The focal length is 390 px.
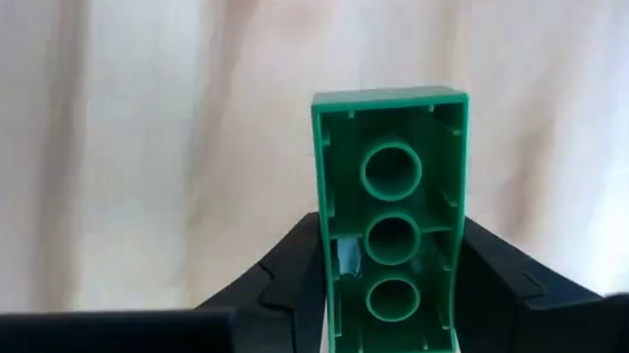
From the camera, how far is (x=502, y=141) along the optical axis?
0.150 m

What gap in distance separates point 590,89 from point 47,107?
20.7 centimetres

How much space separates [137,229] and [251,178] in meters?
0.045

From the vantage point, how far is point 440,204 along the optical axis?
3.29 inches

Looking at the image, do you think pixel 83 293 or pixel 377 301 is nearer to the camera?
pixel 377 301

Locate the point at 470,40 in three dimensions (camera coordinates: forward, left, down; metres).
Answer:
(0.145, -0.061, -0.053)

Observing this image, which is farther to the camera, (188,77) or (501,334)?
(188,77)

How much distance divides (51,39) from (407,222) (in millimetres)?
136

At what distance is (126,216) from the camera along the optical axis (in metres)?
0.148

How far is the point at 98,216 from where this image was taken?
14.7 centimetres

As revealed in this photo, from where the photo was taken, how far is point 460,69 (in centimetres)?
14.6

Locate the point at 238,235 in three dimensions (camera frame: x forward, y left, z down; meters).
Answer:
(0.150, 0.028, 0.022)

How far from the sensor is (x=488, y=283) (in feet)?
0.224

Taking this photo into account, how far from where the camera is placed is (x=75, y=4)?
0.452 ft

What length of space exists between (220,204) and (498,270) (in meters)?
0.105

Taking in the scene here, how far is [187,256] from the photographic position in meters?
0.150
